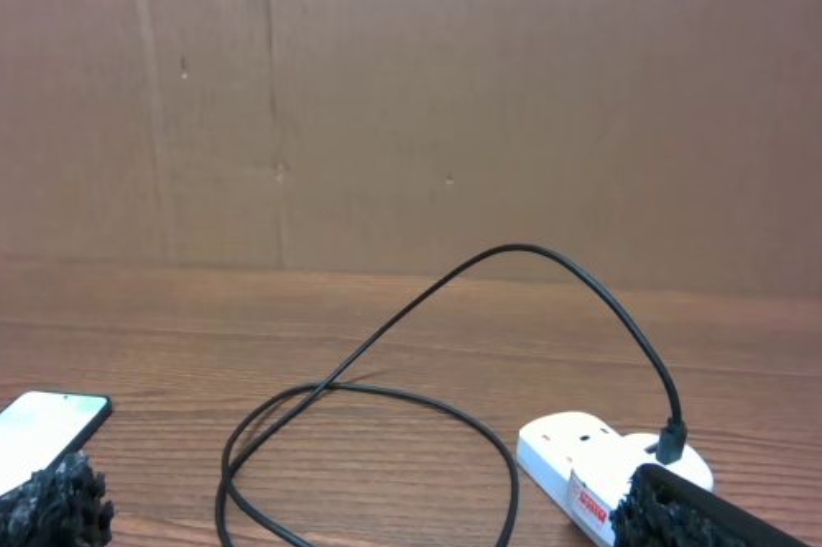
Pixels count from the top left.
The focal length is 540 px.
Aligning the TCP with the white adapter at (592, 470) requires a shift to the right.
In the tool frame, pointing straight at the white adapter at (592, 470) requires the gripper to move down.
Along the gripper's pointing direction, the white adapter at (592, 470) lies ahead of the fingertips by 15 centimetres.
